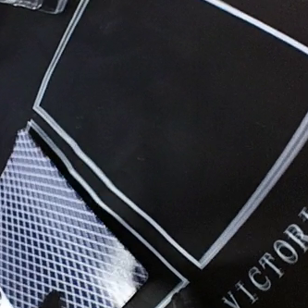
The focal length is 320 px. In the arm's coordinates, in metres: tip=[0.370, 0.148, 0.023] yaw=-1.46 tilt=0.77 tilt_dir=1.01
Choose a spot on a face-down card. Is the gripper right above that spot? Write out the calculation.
Face-down card: at (49, 246)
Going straight down, the gripper lands at: (136, 292)
Error right in the image ≈ -0.040 m
Error up in the image ≈ 0.010 m
Image right, in the arm's axes = (cos(yaw), sin(yaw)) = (cos(-1.46), sin(-1.46)) = (0.111, -0.994)
Image up, in the arm's axes = (-sin(yaw), cos(yaw)) = (0.994, 0.111)
Move = error right · image right + error up · image up = -0.040 · (0.111, -0.994) + 0.010 · (0.994, 0.111) = (0.006, 0.041) m
New position = tip + move = (0.370, 0.148) + (0.006, 0.041) = (0.376, 0.189) m
Distance to move = √(0.006² + 0.041²) = 0.041 m
Lined up (within 0.02 m)? 0.041 ≥ 0.02, so no
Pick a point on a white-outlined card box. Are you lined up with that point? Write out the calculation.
White-outlined card box: at (187, 107)
Going straight down, the gripper lands at: (136, 292)
Error right in the image ≈ 0.019 m
Error up in the image ≈ 0.062 m
Image right, in the arm's axes = (cos(yaw), sin(yaw)) = (cos(-1.46), sin(-1.46)) = (0.111, -0.994)
Image up, in the arm's axes = (-sin(yaw), cos(yaw)) = (0.994, 0.111)
Move = error right · image right + error up · image up = 0.019 · (0.111, -0.994) + 0.062 · (0.994, 0.111) = (0.064, -0.012) m
New position = tip + move = (0.370, 0.148) + (0.064, -0.012) = (0.434, 0.136) m
Distance to move = √(0.064² + (-0.012)²) = 0.065 m
Lined up (within 0.02 m)? 0.065 ≥ 0.02, so no
